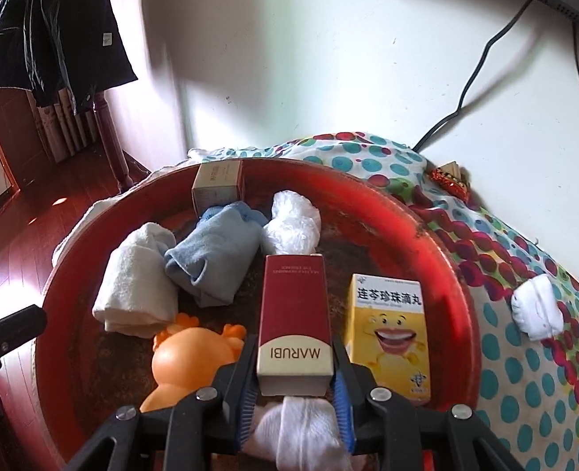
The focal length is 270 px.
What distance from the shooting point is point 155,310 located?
149mm

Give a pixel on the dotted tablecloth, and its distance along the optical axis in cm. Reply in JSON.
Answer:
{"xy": [496, 353], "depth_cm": 16.5}

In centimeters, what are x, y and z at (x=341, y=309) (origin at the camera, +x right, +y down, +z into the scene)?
(3.9, 5.5, 19.6)

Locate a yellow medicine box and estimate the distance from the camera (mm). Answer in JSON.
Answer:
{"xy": [390, 335], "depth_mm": 149}

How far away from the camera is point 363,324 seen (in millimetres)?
155

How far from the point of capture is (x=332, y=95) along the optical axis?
0.410 m

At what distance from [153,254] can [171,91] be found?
2.652ft

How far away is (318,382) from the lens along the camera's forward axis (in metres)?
0.090

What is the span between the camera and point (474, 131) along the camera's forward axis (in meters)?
0.281

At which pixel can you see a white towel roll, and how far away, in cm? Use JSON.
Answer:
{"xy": [137, 287], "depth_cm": 14.8}

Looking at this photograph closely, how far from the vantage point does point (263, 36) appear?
1.392ft

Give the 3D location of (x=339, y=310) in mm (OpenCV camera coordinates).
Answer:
(38, 55, 196)

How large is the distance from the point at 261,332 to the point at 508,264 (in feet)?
0.970

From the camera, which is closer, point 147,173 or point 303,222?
point 303,222

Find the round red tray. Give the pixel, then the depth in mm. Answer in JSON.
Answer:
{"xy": [439, 247], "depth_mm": 195}

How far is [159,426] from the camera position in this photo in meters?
0.060

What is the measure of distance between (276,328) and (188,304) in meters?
0.115

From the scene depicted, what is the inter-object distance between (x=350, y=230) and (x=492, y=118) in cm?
25.0

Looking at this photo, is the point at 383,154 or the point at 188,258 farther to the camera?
the point at 383,154

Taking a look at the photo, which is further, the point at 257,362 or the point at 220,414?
the point at 257,362

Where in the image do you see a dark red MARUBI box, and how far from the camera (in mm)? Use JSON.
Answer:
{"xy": [295, 313], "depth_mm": 107}

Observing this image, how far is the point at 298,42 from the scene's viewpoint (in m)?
0.389

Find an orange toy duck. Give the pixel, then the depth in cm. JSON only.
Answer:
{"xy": [187, 358], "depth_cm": 12.1}
